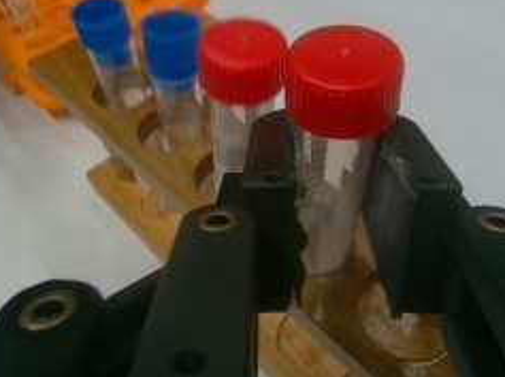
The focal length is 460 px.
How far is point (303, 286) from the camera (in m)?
0.093
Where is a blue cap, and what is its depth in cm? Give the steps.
Location: (171, 26)
Opposite edges: (171, 9), (171, 79)
Size in pixels = 79 − 9 = 70 px
Physical size ≈ 1.9 cm
Depth = focal length × physical size / size in pixels = 460 × 1.9 / 70 = 12.5 cm
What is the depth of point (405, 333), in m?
0.085
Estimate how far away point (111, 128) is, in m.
0.153
